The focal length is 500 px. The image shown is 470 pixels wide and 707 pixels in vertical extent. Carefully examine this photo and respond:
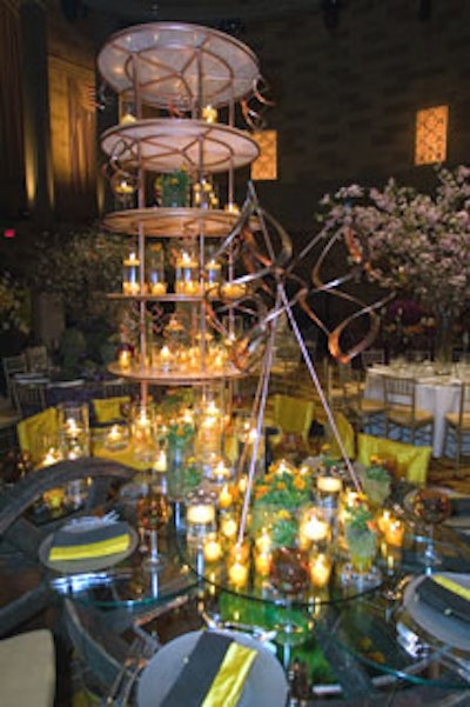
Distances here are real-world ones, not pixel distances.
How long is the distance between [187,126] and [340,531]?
1.76m

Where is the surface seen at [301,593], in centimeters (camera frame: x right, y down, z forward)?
(20, 72, 149)

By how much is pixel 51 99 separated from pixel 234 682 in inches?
415

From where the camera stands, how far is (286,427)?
12.9ft

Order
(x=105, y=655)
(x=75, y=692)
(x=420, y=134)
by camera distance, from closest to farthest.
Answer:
(x=105, y=655) → (x=75, y=692) → (x=420, y=134)

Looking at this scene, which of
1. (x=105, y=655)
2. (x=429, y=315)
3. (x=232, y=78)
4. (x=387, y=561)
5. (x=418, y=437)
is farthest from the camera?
(x=429, y=315)

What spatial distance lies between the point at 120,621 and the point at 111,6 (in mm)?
11526

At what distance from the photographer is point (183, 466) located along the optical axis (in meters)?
2.17

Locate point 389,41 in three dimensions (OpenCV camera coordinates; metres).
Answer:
(3.02, -6.09, 9.70)

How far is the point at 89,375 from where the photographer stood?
543 centimetres

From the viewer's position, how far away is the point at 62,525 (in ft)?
7.02

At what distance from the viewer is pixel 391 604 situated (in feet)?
5.02

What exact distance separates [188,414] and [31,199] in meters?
7.85

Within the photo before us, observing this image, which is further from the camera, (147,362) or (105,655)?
(147,362)

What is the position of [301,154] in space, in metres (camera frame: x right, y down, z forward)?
(1.47, -4.41, 11.02)

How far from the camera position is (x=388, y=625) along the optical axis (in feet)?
4.75

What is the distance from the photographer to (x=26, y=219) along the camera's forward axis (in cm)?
874

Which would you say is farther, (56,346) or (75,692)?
(56,346)

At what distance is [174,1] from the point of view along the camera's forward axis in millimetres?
10117

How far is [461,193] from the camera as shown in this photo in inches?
177

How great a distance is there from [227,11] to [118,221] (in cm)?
1012

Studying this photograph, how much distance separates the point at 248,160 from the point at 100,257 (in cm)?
402

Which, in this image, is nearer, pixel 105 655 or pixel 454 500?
pixel 105 655
